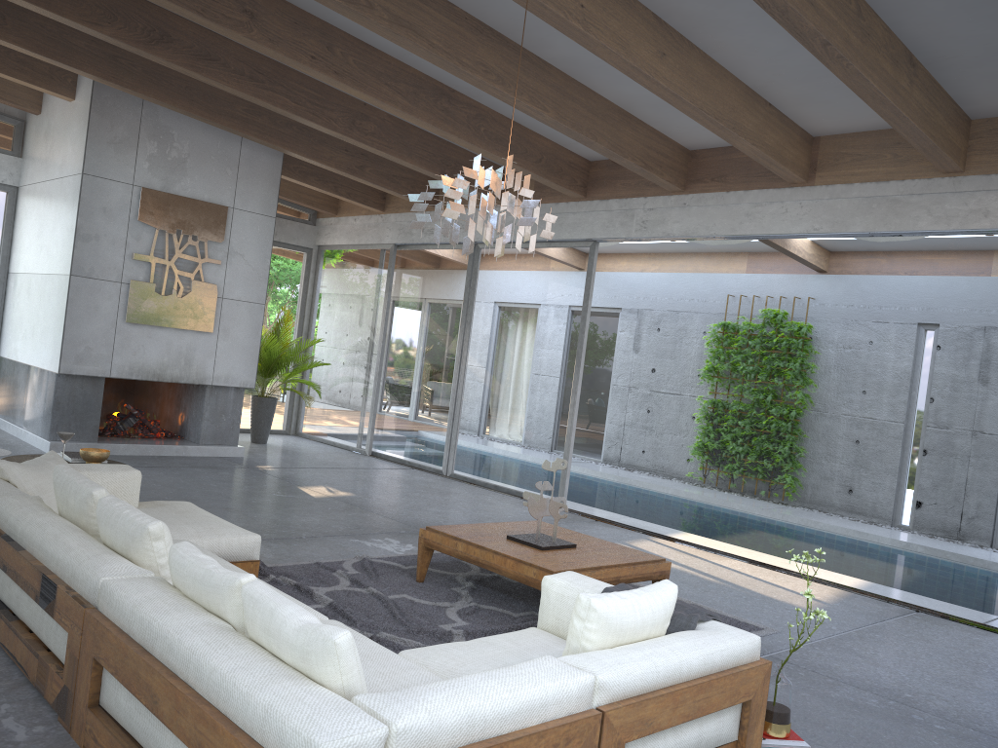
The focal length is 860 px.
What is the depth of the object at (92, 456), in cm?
537.3
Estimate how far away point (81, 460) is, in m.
5.543
